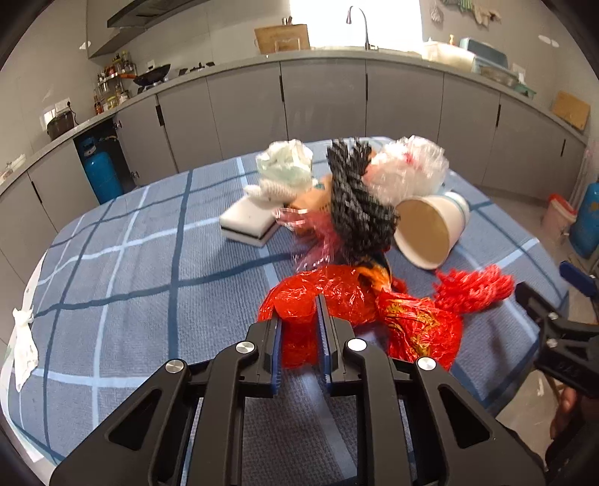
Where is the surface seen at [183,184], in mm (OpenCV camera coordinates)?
(-219, -117, 398)

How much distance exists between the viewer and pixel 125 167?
4.673 feet

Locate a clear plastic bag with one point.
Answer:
(408,168)

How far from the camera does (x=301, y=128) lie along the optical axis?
113.9 cm

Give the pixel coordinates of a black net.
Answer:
(356, 209)

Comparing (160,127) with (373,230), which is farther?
(160,127)

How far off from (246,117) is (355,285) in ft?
4.155

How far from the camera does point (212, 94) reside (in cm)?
103.8

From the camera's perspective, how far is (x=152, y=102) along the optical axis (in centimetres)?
105.5

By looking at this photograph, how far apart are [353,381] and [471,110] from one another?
1453 mm

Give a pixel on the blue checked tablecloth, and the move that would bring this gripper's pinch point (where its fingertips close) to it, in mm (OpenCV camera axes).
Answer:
[112,262], offset (-264, -11, 125)

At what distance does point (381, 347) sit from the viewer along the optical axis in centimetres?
15.5

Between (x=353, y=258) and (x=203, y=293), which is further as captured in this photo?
(x=203, y=293)

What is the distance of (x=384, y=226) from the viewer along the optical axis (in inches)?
6.18

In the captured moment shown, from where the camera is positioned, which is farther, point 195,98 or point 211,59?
point 211,59

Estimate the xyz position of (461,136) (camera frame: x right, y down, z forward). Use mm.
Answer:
(935, -621, 962)

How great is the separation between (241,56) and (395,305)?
1.878 m

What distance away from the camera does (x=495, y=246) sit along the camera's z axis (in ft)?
0.710

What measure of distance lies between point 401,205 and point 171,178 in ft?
1.456

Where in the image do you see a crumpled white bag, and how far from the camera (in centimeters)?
(288, 161), 25.2 centimeters

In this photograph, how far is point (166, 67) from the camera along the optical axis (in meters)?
1.126

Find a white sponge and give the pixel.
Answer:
(249, 222)

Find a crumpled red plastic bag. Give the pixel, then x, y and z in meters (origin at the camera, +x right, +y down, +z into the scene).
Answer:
(300, 295), at (0.002, 0.026, 0.118)
